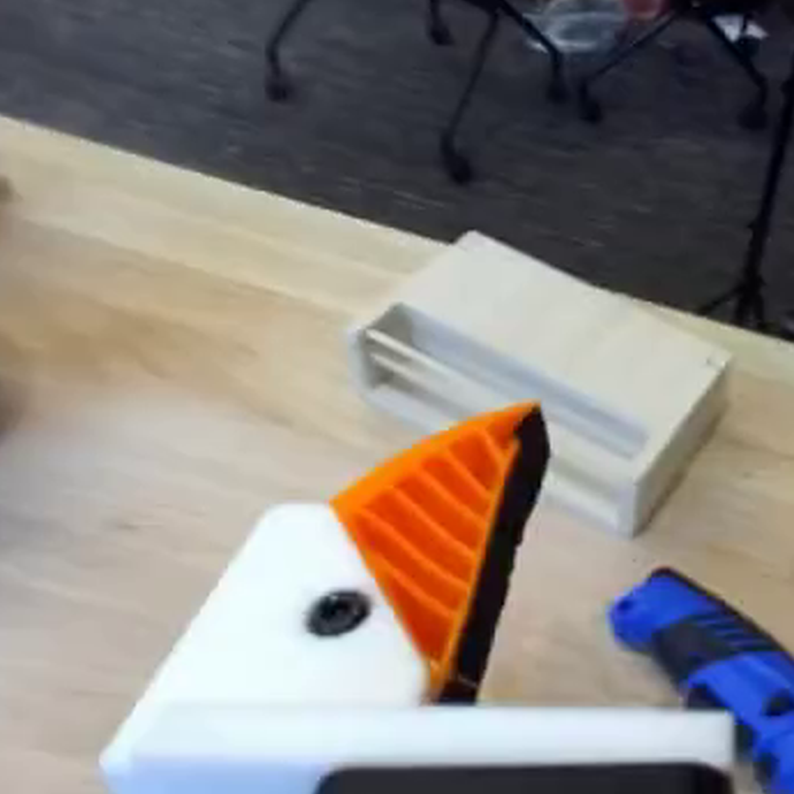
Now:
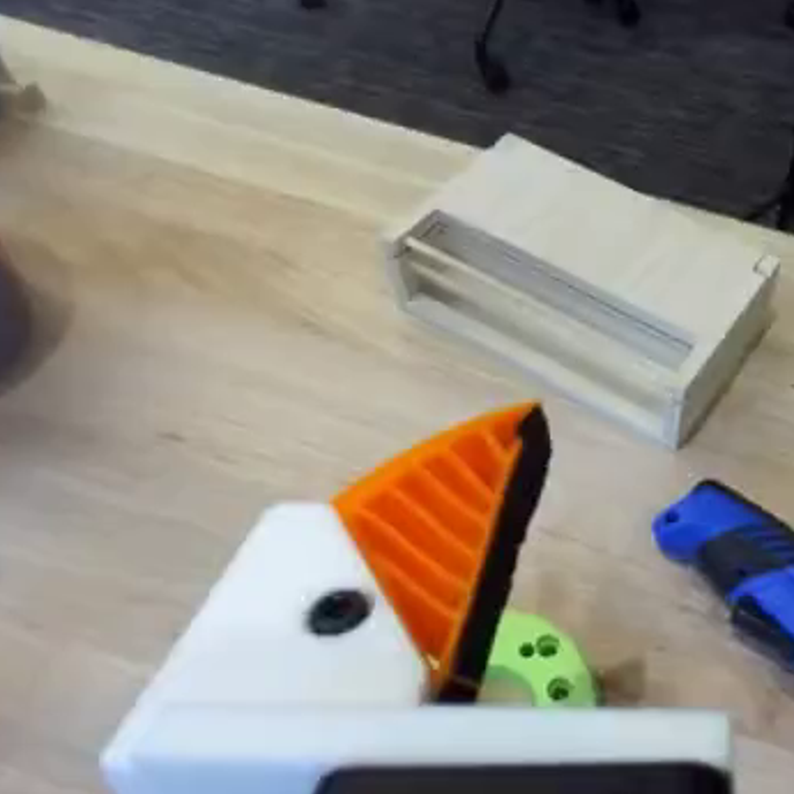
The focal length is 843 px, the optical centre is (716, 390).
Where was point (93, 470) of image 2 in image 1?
[38, 560]
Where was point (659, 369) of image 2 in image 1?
[614, 458]
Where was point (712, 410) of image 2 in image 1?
[666, 499]
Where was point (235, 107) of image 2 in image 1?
[206, 200]
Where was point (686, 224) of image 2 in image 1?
[645, 319]
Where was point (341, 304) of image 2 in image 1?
[303, 394]
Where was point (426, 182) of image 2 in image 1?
[390, 275]
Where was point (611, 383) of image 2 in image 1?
[568, 472]
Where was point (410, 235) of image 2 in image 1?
[373, 327]
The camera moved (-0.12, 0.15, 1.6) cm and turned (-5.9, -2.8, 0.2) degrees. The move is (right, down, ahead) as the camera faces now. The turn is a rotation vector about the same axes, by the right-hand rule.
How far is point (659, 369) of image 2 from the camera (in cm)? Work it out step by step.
Match in image 1: (614, 458)
Lens distortion: small
With the camera's turn undone = (614, 458) rotated by (5.9, 2.8, -0.2) degrees = (656, 371)
Shift in x = 656 - 659 = -3 px, too small to triangulate
Estimated depth ≈ 43.1 cm
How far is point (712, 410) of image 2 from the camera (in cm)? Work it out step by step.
Match in image 1: (666, 499)
Lens distortion: small
With the camera's turn undone = (666, 499) rotated by (5.9, 2.8, -0.2) degrees = (708, 412)
Shift in x = 708 - 712 = -4 px, too small to triangulate
Estimated depth ≈ 46.3 cm
